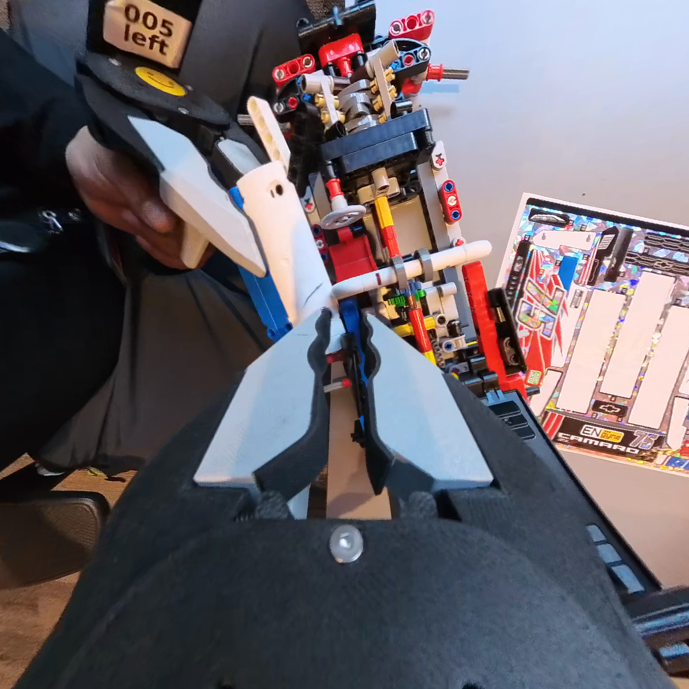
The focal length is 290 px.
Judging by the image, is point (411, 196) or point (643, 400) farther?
point (643, 400)

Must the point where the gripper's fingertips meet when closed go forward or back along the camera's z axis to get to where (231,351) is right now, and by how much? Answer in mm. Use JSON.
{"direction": "forward", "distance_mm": 182}

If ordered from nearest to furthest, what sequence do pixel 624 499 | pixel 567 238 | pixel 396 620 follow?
pixel 396 620
pixel 567 238
pixel 624 499

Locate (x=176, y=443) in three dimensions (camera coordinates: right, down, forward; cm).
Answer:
(-4.1, 2.4, 7.1)

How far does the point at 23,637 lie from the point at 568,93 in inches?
83.50

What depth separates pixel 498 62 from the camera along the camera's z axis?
17.3cm

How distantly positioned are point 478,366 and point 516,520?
0.11 metres

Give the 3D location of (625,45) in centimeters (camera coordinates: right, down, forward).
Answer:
(16.4, -17.5, 16.9)

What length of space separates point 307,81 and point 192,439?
176 millimetres

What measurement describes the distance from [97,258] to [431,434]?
329 millimetres

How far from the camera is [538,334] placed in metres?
0.20

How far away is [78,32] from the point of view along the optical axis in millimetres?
275

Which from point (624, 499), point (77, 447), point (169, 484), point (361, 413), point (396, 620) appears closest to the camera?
point (396, 620)

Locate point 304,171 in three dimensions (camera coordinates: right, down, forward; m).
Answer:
(-0.020, -0.089, 0.148)

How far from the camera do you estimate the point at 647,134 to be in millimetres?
175

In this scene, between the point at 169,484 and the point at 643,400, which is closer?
the point at 169,484

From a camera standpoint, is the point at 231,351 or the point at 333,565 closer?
the point at 333,565

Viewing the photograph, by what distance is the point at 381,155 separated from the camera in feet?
0.46

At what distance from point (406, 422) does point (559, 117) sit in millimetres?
220

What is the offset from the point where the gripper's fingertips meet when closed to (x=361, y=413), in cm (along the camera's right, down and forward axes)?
(1.0, 5.3, 1.2)

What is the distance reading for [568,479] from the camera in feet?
0.36

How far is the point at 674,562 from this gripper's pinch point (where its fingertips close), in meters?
0.31

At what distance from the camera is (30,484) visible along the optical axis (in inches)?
11.34

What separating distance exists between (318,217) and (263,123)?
5.2 cm

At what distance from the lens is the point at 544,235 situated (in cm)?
18.7

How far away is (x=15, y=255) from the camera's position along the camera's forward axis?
0.21 metres

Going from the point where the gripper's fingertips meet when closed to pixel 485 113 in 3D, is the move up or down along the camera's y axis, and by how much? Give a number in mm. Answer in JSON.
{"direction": "up", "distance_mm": 128}
